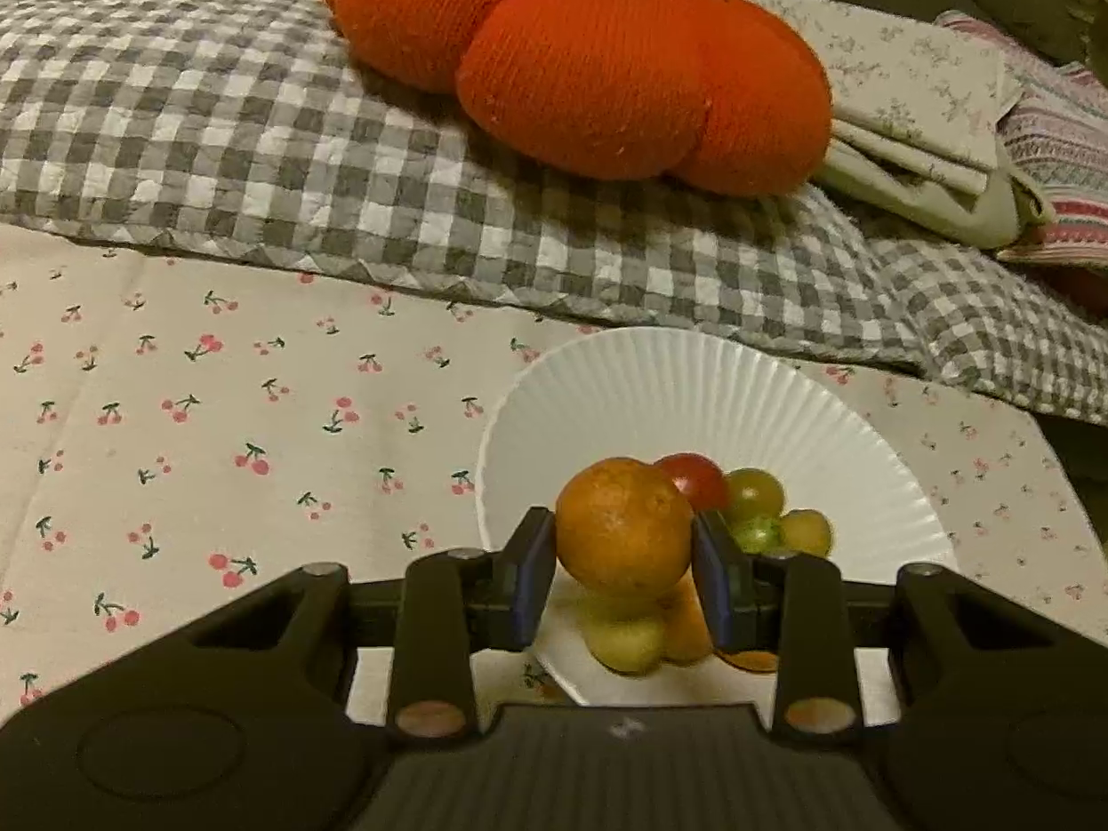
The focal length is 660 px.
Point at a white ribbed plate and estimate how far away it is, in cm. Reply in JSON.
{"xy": [645, 394], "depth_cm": 29.4}
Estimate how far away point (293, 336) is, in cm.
27.2
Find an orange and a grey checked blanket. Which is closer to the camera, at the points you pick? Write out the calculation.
Orange: at (621, 518), depth ≈ 14.7 cm
Grey checked blanket: at (196, 113), depth ≈ 26.9 cm
Compare the depths: 14.7 < 26.9
Answer: orange
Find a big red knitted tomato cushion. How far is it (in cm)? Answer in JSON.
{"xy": [606, 57], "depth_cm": 29.7}
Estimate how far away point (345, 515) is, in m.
0.22
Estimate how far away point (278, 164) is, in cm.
28.5
